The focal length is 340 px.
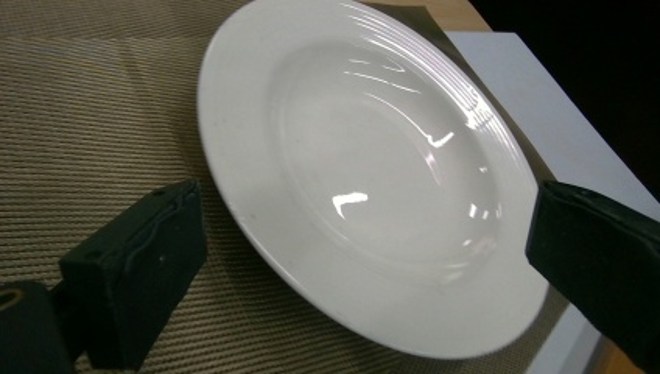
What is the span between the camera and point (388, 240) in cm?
17.9

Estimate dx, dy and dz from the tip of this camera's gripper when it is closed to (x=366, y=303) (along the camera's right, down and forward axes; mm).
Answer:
(4, 41, 15)

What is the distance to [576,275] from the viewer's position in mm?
77

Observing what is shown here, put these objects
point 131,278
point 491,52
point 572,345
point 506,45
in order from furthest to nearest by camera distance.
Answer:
point 506,45
point 491,52
point 572,345
point 131,278

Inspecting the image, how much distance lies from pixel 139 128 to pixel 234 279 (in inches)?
3.19

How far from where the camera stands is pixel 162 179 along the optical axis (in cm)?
14.7

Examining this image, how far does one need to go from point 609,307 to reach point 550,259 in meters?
0.02

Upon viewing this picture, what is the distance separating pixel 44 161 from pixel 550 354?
0.927 feet

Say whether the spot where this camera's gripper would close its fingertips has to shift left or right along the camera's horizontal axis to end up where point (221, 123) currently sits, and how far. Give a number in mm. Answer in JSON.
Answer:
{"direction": "left", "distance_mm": 52}

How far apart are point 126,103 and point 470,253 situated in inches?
7.49

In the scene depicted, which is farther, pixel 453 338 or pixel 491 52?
pixel 491 52

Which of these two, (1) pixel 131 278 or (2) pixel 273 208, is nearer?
(1) pixel 131 278

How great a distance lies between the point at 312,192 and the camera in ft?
0.55

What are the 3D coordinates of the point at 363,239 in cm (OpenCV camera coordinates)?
(1.7, 2.6, 17.2)

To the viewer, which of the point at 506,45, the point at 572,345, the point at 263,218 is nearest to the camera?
the point at 263,218

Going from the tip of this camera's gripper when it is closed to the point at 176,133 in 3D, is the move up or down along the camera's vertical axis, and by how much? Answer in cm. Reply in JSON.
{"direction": "up", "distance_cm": 2.8}

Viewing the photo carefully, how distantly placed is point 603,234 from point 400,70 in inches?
7.42

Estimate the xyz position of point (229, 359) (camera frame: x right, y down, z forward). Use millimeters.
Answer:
(-38, 65, 127)

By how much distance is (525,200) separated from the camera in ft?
0.70

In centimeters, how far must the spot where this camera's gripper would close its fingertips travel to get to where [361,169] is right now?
8.9

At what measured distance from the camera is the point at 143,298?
0.212 ft

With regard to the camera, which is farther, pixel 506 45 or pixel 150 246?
pixel 506 45

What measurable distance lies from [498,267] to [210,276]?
145 mm

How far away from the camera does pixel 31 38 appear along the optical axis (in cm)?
14.9

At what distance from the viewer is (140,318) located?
64 mm

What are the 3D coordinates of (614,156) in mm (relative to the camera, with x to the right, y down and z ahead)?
(364, -39, 429)

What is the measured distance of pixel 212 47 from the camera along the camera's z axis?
5.78 inches
